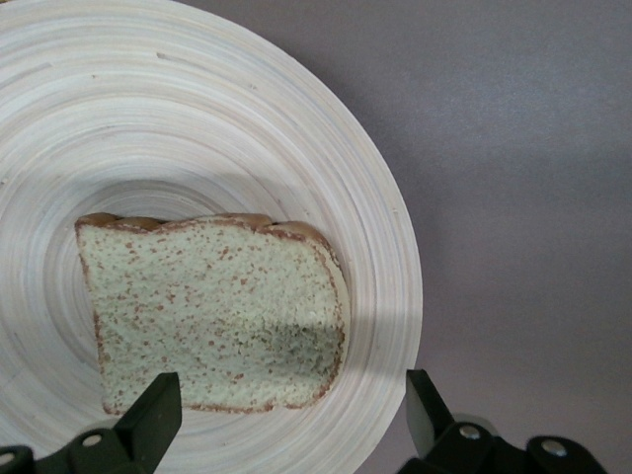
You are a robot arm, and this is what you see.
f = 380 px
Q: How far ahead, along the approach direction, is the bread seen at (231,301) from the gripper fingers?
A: 4.6 centimeters
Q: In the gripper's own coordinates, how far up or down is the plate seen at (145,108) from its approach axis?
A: up 12.0 centimeters
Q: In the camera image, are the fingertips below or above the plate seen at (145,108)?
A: below
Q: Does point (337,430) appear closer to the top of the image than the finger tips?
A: no
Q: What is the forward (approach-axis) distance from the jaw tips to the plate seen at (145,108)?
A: 3.7 centimeters
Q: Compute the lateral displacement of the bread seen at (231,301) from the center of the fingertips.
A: left 3.6 centimeters
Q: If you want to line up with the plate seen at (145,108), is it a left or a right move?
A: left
